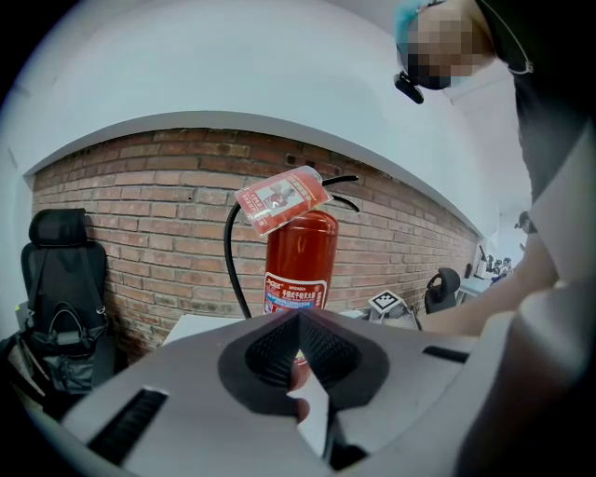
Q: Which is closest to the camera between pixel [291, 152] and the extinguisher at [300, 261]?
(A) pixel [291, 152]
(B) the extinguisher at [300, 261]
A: B
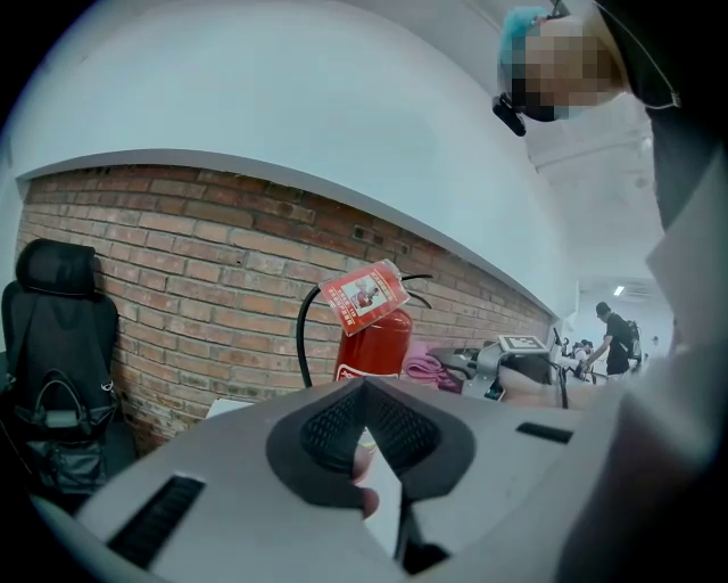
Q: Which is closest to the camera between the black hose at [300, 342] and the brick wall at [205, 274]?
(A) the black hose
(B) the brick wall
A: A
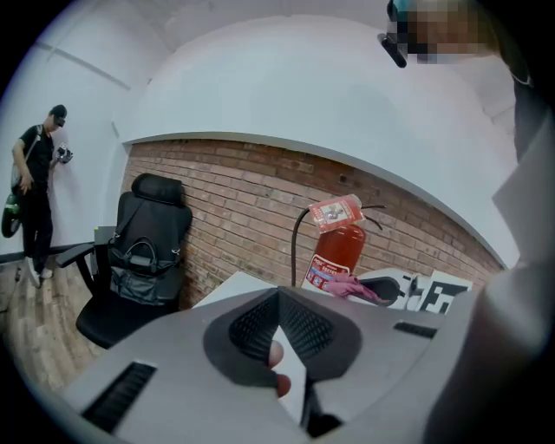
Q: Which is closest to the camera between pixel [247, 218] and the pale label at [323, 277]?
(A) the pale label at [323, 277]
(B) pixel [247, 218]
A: A
